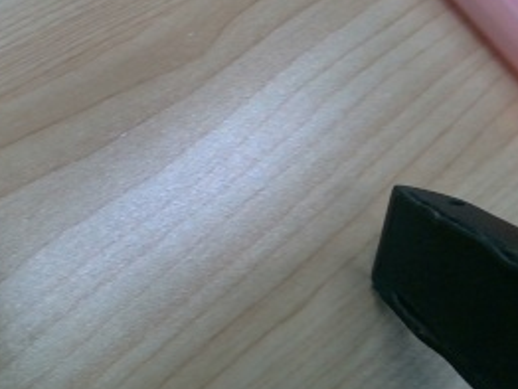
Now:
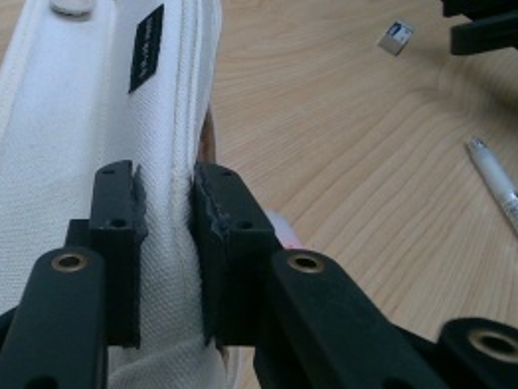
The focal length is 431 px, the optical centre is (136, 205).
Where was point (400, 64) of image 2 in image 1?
out of view
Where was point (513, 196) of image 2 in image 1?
out of view
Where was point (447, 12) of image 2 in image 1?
out of view
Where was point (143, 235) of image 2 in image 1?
moved
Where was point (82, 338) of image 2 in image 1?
on the gripper
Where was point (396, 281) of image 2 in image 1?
out of view
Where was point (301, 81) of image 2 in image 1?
out of view
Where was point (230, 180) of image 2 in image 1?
on the gripper
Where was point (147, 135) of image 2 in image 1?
out of view
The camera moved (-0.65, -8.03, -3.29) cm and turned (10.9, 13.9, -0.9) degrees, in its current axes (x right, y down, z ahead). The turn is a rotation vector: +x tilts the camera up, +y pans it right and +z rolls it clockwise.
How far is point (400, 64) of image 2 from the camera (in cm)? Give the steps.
Match in image 1: out of view, so can't triangulate
Estimated depth ≈ 36.1 cm
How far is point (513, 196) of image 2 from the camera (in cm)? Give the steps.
Match in image 1: out of view, so can't triangulate
Estimated depth ≈ 27.6 cm
